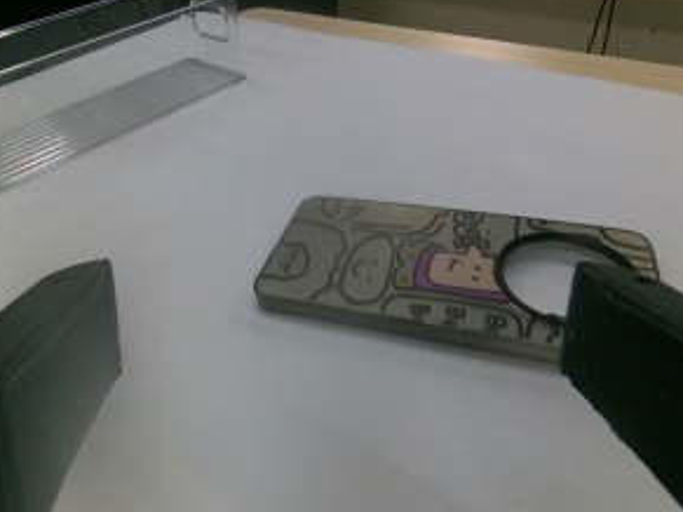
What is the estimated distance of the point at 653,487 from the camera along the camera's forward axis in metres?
0.17

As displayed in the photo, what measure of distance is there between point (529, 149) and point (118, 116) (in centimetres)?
29.3

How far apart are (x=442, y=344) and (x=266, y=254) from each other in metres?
0.10

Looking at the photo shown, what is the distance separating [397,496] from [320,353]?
6.5 centimetres

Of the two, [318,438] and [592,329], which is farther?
[318,438]

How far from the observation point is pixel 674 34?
1.29 meters

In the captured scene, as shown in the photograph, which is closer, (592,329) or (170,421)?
(592,329)

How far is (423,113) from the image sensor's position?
1.223 feet

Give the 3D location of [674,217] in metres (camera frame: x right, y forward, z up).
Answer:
(0.165, 0.269, 0.019)

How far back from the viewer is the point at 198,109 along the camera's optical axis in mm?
403

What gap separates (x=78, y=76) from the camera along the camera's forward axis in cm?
33.7

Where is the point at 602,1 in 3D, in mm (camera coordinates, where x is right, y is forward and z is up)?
(640, 1312, 630)

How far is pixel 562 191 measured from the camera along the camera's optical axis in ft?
0.96

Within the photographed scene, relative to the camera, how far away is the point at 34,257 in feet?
0.89

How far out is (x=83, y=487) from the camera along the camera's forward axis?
0.17 metres

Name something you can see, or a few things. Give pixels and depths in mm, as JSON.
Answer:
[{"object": "bin", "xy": [62, 78], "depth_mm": 329}, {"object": "case", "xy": [454, 275], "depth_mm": 226}]

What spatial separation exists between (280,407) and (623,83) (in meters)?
0.39

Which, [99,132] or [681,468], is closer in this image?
[681,468]
